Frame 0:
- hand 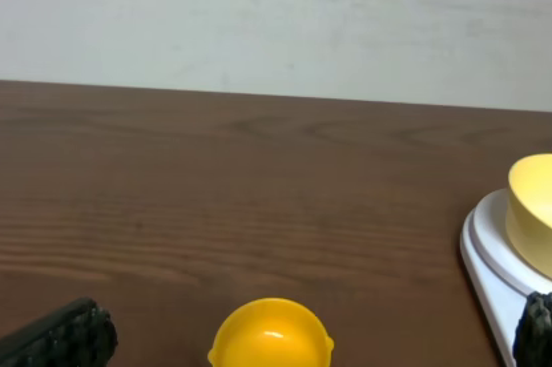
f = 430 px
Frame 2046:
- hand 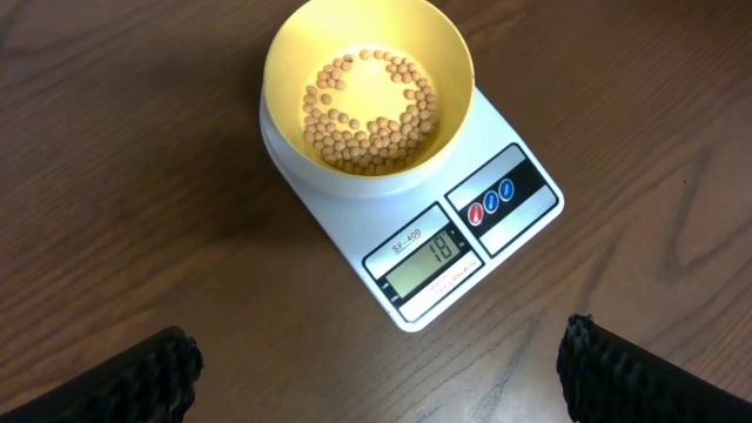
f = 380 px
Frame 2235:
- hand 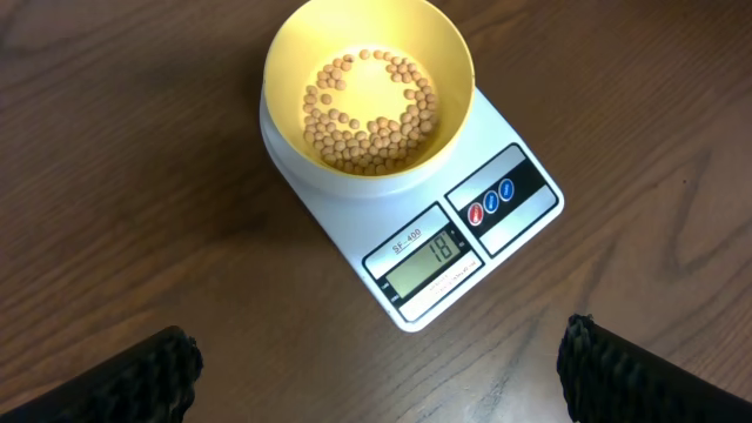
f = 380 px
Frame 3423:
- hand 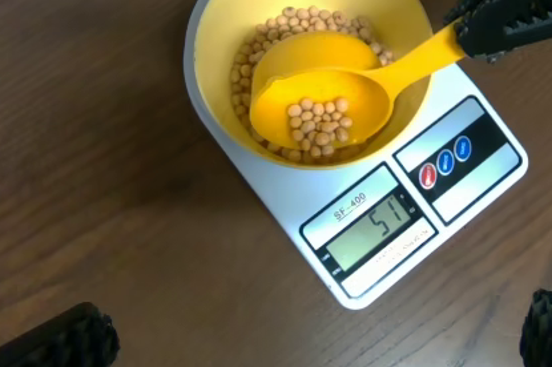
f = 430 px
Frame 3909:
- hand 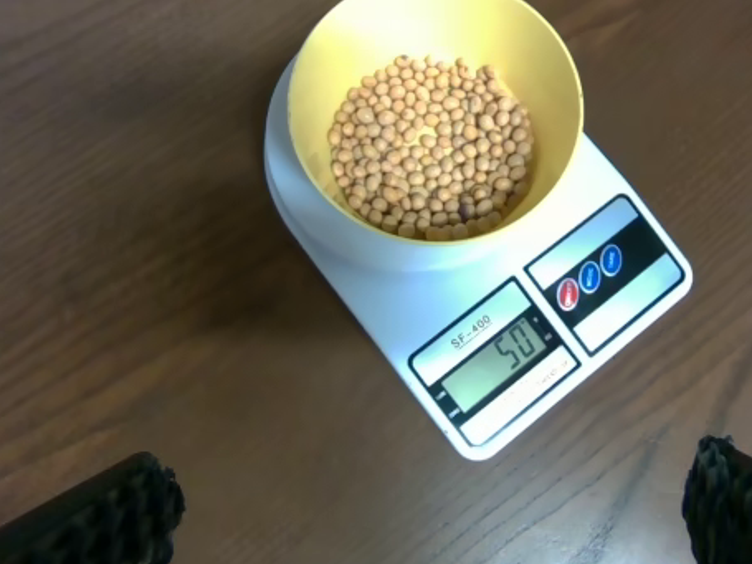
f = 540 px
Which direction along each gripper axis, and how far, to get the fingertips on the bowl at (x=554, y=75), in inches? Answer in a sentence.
From the current fingertip position, the bowl at (x=554, y=75) is reached by moving 2.1 in right, 2.1 in up and 7.1 in forward.
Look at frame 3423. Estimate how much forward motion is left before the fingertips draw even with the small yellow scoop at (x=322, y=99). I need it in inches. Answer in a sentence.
The approach depth from the fingertips to the small yellow scoop at (x=322, y=99) is about 4.8 in.
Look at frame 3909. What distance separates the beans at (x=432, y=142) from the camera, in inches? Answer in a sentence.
The distance between the lens and the beans at (x=432, y=142) is 10.0 in.
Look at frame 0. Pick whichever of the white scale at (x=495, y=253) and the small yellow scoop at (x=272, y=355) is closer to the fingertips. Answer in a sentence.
For the white scale at (x=495, y=253) versus the small yellow scoop at (x=272, y=355), the item nearer the tool tip is the small yellow scoop.
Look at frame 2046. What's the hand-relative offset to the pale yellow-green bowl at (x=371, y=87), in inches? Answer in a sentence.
Along the gripper's own axes, the pale yellow-green bowl at (x=371, y=87) is offset from the fingertips by 0.2 in left, 1.3 in up and 7.9 in forward.
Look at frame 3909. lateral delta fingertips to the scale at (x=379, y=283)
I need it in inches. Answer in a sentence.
Taken left-right from the claw, the scale at (x=379, y=283) is located 1.0 in left.
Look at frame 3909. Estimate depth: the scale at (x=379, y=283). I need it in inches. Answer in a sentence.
The picture puts the scale at (x=379, y=283) at a depth of 10.3 in.
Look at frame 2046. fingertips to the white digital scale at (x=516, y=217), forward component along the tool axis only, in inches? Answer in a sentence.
The forward distance from the fingertips along the gripper's pointing direction to the white digital scale at (x=516, y=217) is 6.8 in.
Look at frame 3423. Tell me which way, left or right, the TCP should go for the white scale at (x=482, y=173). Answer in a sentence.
Relative to the end effector, the white scale at (x=482, y=173) falls on the right.
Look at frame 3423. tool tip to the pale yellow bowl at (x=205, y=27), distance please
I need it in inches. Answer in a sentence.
The pale yellow bowl at (x=205, y=27) lies roughly 6.8 in from the fingertips.
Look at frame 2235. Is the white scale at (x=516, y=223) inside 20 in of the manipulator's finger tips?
Yep.
